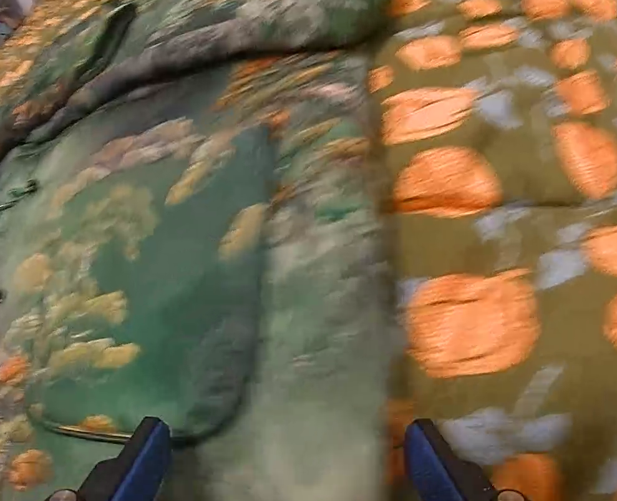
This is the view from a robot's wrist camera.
Could you check if the point at (x=179, y=44) is closer to the camera than 30 cm? (Y/N)
Y
Estimate how far from the lens the point at (x=403, y=104) is. Give it in centimetres. Tell me briefly.
17.7 cm or so.
Can you tell how far the point at (x=420, y=198) is from the camera? Give it in centimetres. Tell me briefly.
Depth: 14.4 cm.
How far is the point at (x=71, y=341) from where the picture was taken? Give it in centimetres. Tell me briefly.
Depth: 14.7 cm.
Tell me: the point at (x=569, y=203) or the point at (x=334, y=496), which is nearer the camera? Answer in a sentence.
The closer one is the point at (x=334, y=496).
What distance separates the point at (x=573, y=116) from the camera? Give it in centimetres. Answer in a sentence.
That's 13.4 cm.
If you stretched a string from the point at (x=334, y=496) straight to the point at (x=420, y=198), how long would it be? Give it in centimetres. Tell me briefly.
~10.8 cm
